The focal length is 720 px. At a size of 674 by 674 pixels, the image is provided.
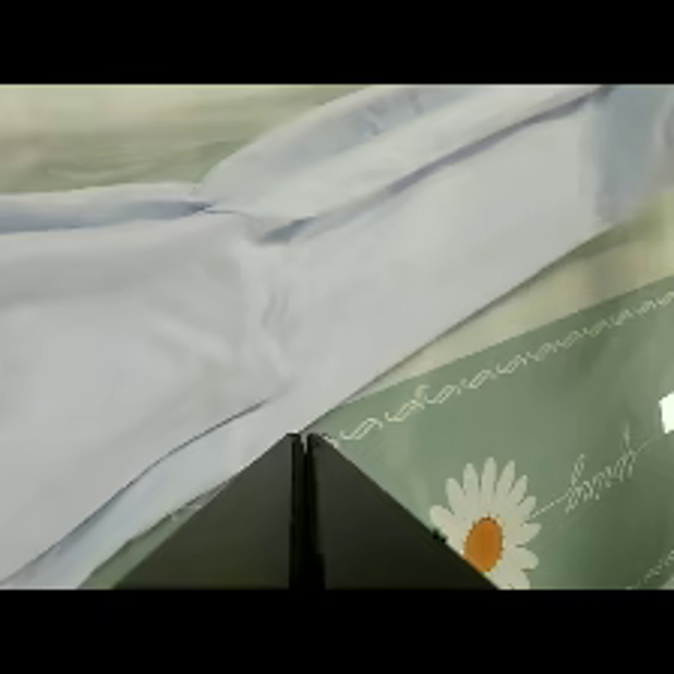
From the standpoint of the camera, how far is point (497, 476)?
49.8cm

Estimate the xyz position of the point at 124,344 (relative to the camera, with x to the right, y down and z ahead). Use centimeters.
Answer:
(-9.0, -0.2, 34.2)

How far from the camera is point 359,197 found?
42.2cm

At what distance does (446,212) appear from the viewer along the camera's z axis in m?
0.463

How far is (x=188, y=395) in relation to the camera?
36.1cm

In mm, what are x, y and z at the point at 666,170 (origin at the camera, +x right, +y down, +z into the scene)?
(298, -151, 612)

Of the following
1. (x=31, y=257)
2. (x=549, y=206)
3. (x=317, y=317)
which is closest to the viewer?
(x=31, y=257)

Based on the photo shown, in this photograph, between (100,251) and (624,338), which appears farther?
(624,338)

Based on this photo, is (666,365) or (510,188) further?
(666,365)

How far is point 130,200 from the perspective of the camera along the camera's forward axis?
34.2cm

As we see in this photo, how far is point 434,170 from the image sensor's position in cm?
45.6

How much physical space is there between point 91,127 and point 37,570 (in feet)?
0.659

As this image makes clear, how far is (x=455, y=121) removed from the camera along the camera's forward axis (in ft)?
1.525

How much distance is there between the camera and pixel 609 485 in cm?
57.5

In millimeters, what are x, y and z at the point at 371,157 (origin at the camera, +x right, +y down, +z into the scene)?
(34, -112, 426)

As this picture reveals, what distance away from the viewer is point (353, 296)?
1.381 ft

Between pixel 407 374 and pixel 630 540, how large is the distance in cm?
28.7

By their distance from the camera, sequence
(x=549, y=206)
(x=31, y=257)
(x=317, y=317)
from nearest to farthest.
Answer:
1. (x=31, y=257)
2. (x=317, y=317)
3. (x=549, y=206)

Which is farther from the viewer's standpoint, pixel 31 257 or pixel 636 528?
pixel 636 528

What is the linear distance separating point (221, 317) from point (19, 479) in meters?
0.123

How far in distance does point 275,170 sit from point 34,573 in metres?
0.231

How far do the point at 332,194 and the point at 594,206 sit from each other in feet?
0.822

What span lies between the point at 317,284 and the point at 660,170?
0.369m
